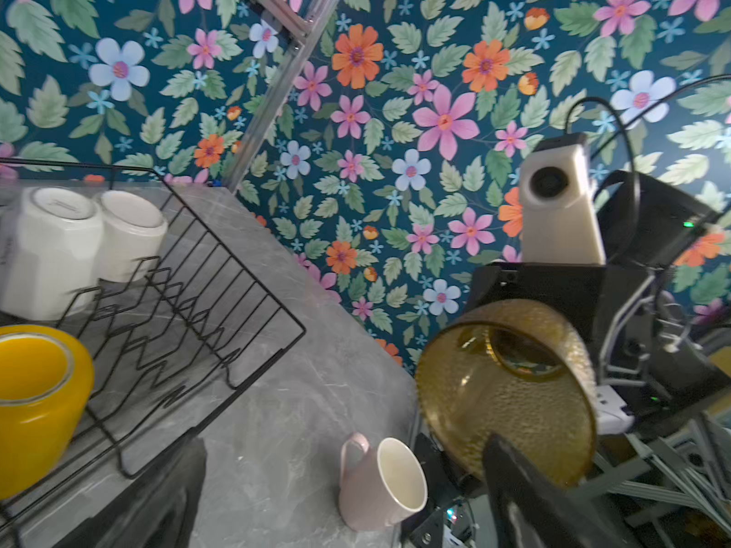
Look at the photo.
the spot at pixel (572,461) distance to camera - 0.128 metres
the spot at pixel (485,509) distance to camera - 0.524 metres
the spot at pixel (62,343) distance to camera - 0.213 metres
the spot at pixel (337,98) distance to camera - 0.733 metres
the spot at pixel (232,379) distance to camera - 0.437 metres
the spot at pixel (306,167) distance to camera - 0.784 metres
